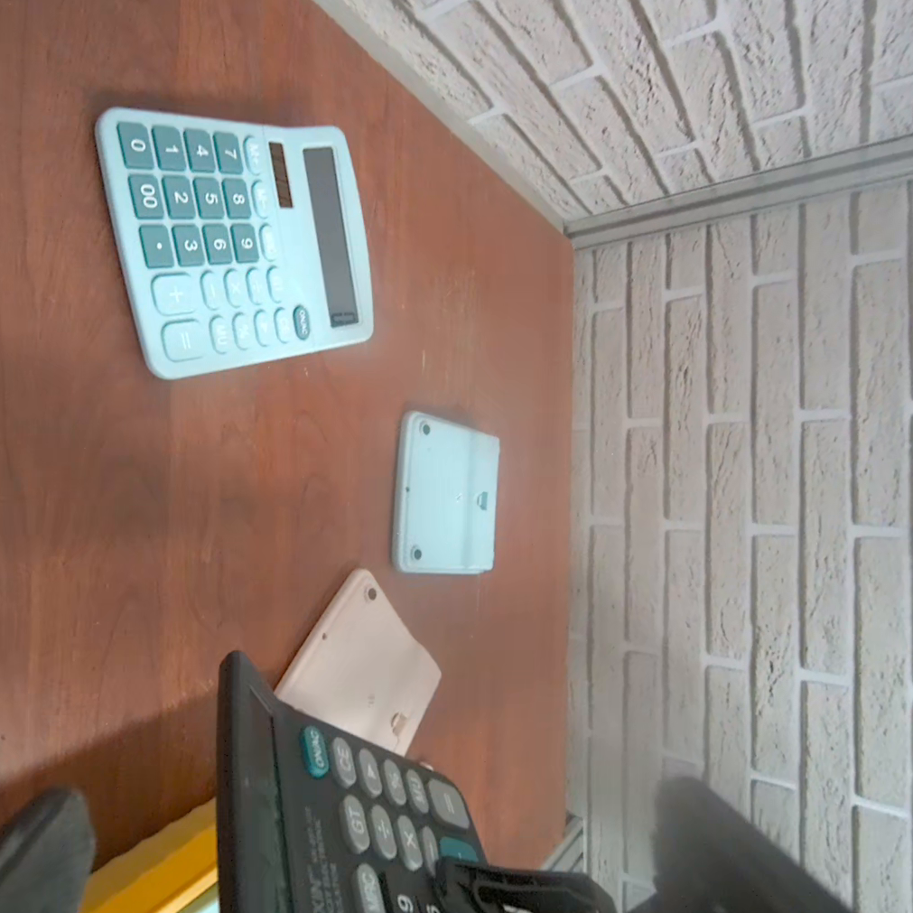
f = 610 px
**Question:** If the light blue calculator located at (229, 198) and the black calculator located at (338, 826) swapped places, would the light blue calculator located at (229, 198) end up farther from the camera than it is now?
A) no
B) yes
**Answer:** A

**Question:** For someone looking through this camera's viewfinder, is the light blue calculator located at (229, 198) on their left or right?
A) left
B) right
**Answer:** A

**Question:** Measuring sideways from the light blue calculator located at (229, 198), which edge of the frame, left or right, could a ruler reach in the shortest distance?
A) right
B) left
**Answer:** B

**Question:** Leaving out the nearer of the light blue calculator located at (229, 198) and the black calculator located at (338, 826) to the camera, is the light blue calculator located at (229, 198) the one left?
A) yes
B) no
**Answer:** A

